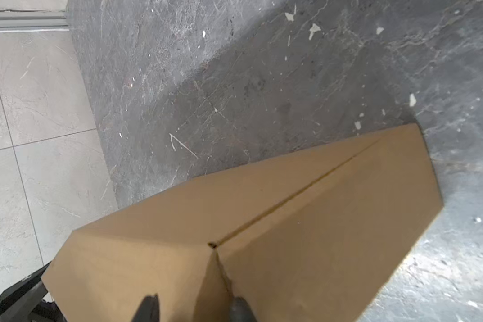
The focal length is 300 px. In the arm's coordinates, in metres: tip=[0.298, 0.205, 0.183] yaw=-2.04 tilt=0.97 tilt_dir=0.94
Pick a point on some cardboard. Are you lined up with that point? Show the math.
Cardboard: at (293, 232)
Going straight down, the gripper lands at: (193, 312)
Error right in the image ≈ 0.001 m
Error up in the image ≈ 0.011 m
Image right, in the arm's axes = (cos(yaw), sin(yaw)) = (cos(-2.04), sin(-2.04)) = (-0.452, -0.892)
Image up, in the arm's axes = (-sin(yaw), cos(yaw)) = (0.892, -0.452)
Move = error right × image right + error up × image up = 0.001 × (-0.452, -0.892) + 0.011 × (0.892, -0.452) = (0.009, -0.006) m
Target = tip + move = (0.298, 0.205) + (0.009, -0.006) = (0.307, 0.199) m
Distance to move = √(0.009² + (-0.006)²) = 0.011 m
Lined up (within 0.02 m)? 0.011 < 0.02, so yes
